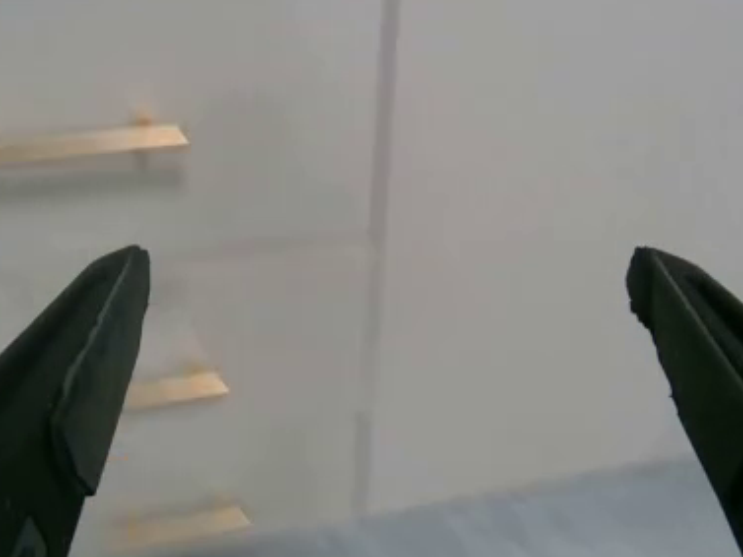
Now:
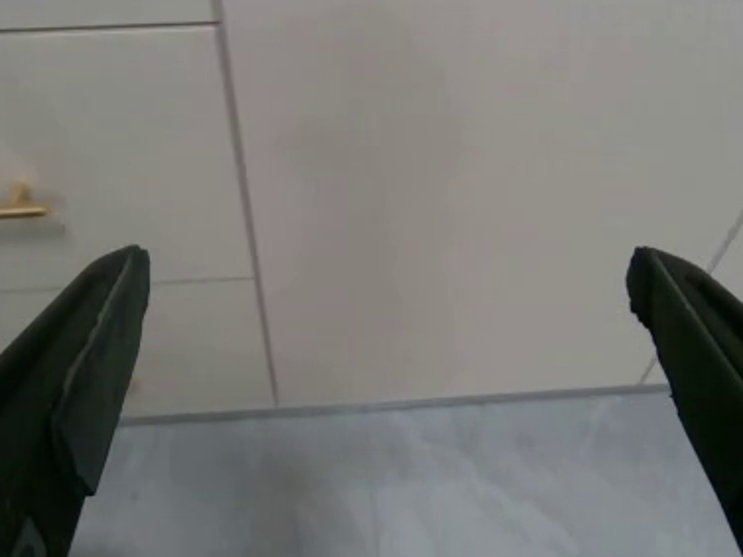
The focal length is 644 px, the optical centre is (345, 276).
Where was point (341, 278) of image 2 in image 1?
[427, 399]
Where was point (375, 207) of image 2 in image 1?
[461, 342]
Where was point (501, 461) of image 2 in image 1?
[546, 539]
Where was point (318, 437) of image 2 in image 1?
[387, 541]
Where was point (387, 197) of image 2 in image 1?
[471, 334]
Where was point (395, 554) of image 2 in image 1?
out of view
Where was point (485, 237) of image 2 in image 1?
[537, 354]
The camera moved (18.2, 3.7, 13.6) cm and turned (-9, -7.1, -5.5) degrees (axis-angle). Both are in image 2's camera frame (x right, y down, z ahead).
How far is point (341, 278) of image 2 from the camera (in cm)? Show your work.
In image 1: (427, 399)
Lens distortion: small
Without the rotation = (427, 399) rotated by (9, 7.1, 5.5) degrees = (500, 309)
Parallax in x = 500 - 341 = 159 px
Pixels from centre = 500 - 345 = 155 px
Depth = (focal length * move right - pixels from centre * move ahead) / parallax = (644 * 18.2 - 155 * 13.6) / 159 = (11720.8 - 2108) / 159 = 9612.8 / 159 = 60.5 cm
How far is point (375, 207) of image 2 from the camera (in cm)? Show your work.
In image 1: (461, 342)
Lens distortion: small
Without the rotation = (461, 342) rotated by (9, 7.1, 5.5) degrees = (543, 256)
Parallax in x = 543 - 375 = 168 px
Pixels from centre = 543 - 345 = 198 px
Depth = (focal length * move right - pixels from centre * move ahead) / parallax = (644 * 18.2 - 198 * 13.6) / 168 = (11720.8 - 2692.8) / 168 = 9028 / 168 = 53.7 cm
